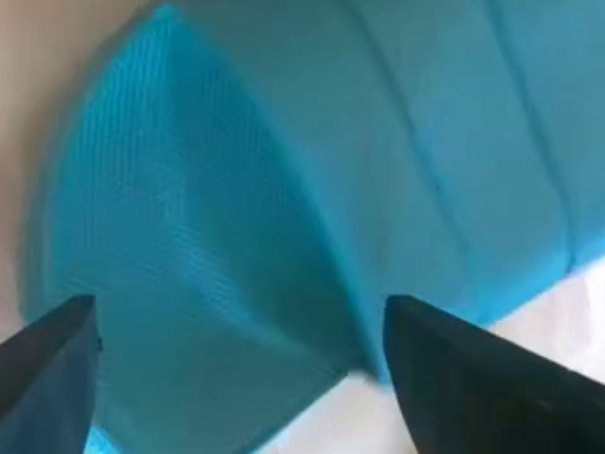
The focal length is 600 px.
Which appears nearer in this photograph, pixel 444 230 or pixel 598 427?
pixel 598 427

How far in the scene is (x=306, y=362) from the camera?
16.7 centimetres

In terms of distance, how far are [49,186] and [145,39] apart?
0.135ft

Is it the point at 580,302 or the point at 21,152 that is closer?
the point at 21,152

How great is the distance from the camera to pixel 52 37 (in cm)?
13.1

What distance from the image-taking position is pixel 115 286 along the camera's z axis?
0.143 m

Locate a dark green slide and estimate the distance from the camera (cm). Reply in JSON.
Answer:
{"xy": [348, 171], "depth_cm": 14.9}

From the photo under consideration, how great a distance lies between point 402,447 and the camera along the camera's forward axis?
8.13 inches

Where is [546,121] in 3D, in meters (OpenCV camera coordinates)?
(0.066, -0.029, 0.179)

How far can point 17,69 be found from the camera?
0.418ft

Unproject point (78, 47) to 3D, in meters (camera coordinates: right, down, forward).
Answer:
(-0.052, -0.042, 0.135)

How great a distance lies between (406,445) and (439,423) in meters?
0.123

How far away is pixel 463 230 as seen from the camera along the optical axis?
0.550ft

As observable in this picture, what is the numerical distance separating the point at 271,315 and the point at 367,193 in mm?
41

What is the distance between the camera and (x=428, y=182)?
6.31 inches

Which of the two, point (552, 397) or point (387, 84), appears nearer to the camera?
point (552, 397)

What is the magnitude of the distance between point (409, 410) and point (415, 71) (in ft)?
0.283

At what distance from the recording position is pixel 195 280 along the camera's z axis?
15.3 centimetres
